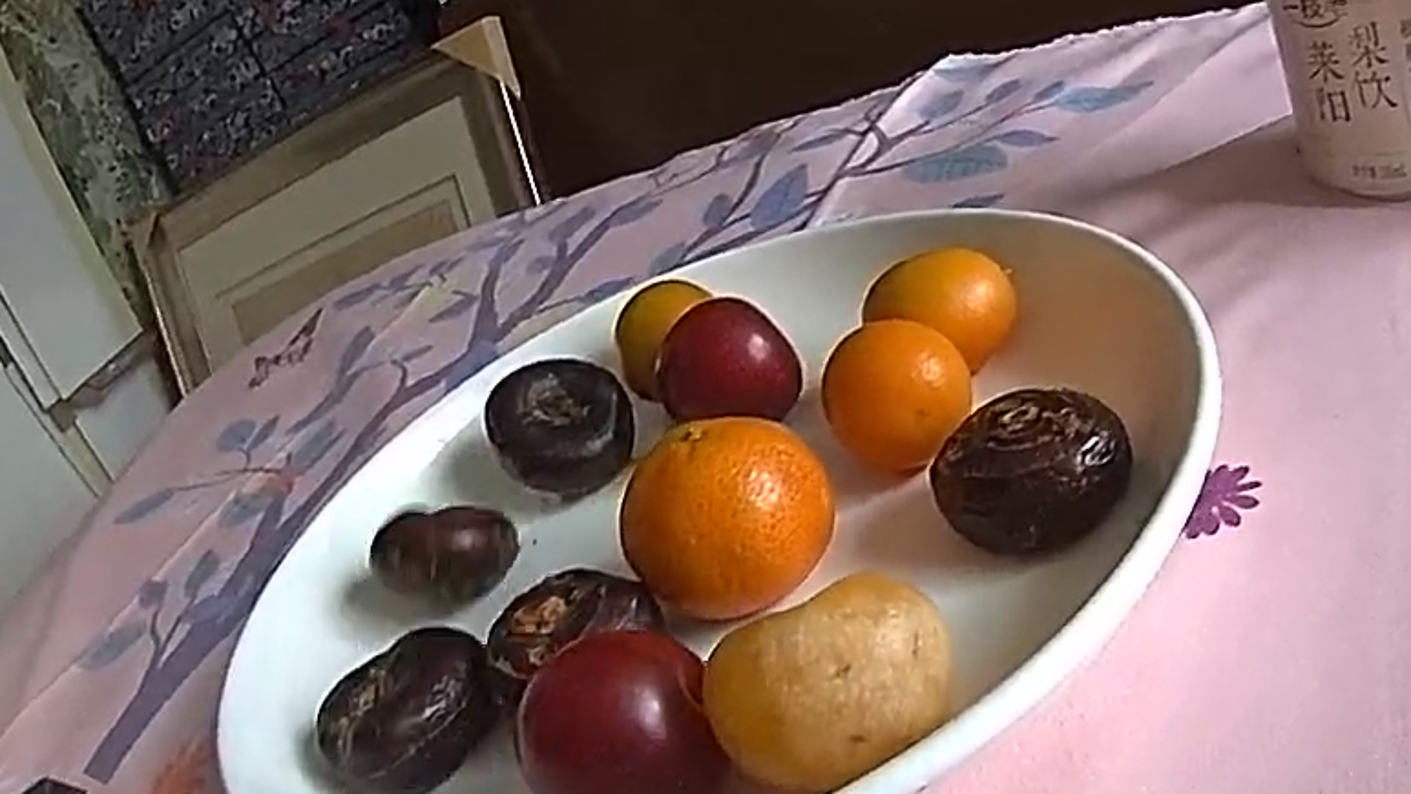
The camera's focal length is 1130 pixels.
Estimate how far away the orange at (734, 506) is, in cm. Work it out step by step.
Real span ≈ 4.4 cm
Edge pixels: (653, 588), (802, 439)
Span in pixels = √((802 - 653)² + (588 - 439)²) = 211 px
Depth = focal length · real span / span in pixels = 1130 · 4.4 / 211 = 23.6 cm
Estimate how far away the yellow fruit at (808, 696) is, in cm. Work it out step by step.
Real span ≈ 4.1 cm
Edge pixels: (718, 738), (946, 635)
Span in pixels = √((946 - 718)² + (738 - 635)²) = 250 px
Depth = focal length · real span / span in pixels = 1130 · 4.1 / 250 = 18.5 cm
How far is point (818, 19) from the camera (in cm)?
107.3
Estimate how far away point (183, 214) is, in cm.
128.1
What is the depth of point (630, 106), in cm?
116.0
